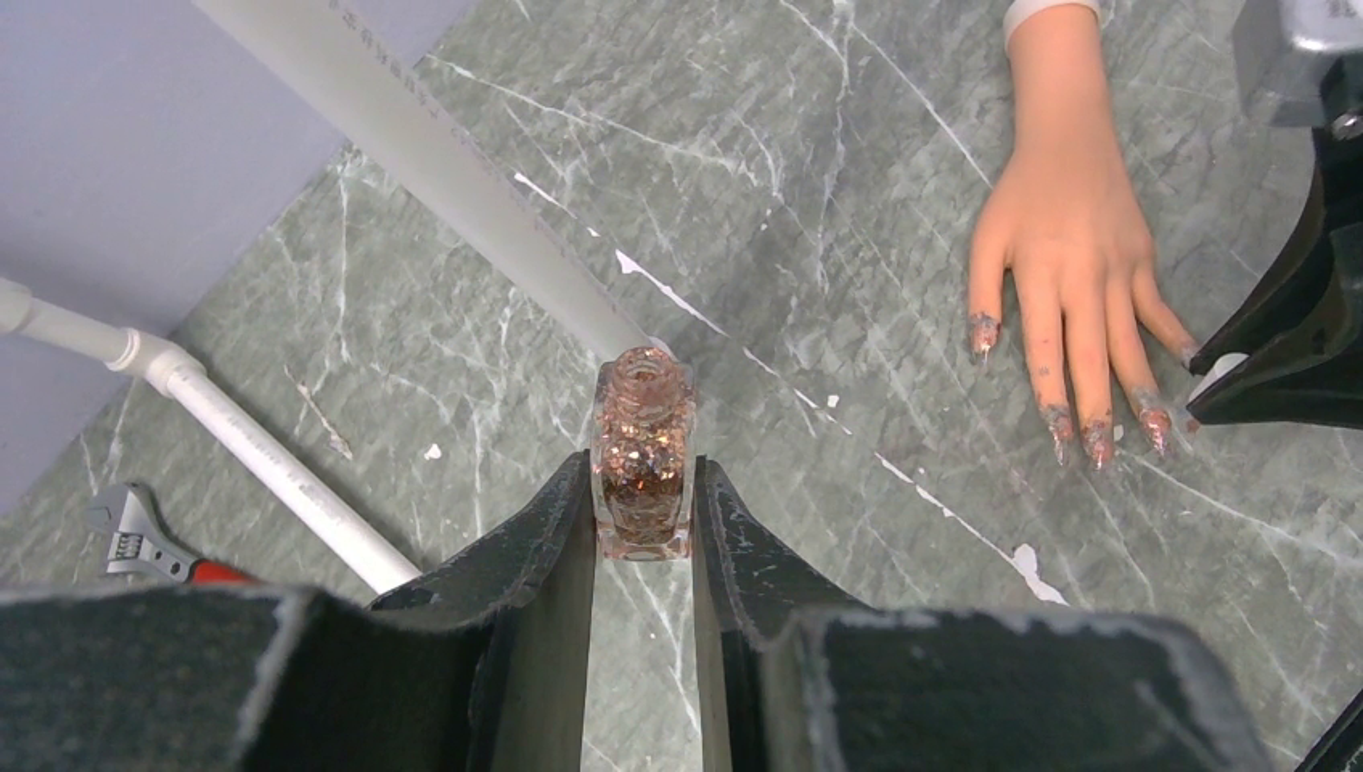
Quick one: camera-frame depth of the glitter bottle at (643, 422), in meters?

0.13 meters

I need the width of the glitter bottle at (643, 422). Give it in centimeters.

2 centimeters

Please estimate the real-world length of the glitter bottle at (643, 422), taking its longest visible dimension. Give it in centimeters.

4 centimeters

